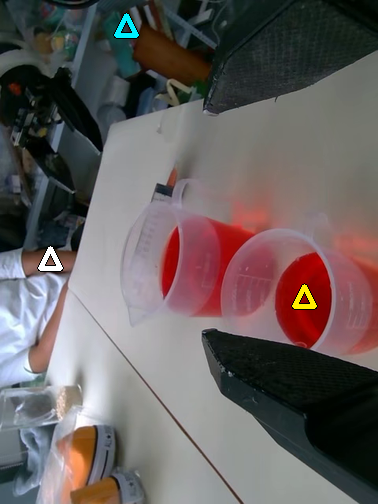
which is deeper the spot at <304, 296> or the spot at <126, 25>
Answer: the spot at <126, 25>
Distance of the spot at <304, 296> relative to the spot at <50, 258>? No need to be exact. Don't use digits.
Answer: eight hundred eighty-nine millimetres
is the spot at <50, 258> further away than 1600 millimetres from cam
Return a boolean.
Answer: false
